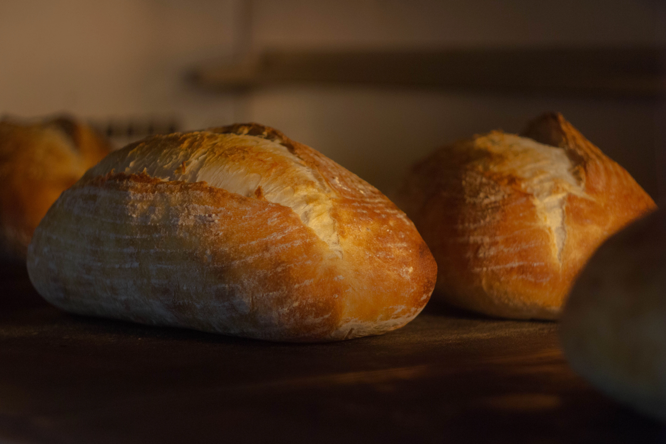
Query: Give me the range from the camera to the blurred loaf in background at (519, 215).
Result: ~59 centimetres
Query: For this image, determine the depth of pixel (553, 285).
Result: ~58 centimetres
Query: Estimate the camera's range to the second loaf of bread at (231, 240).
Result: ~52 centimetres
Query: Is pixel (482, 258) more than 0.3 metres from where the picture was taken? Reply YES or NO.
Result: YES
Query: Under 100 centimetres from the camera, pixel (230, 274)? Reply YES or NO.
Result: YES
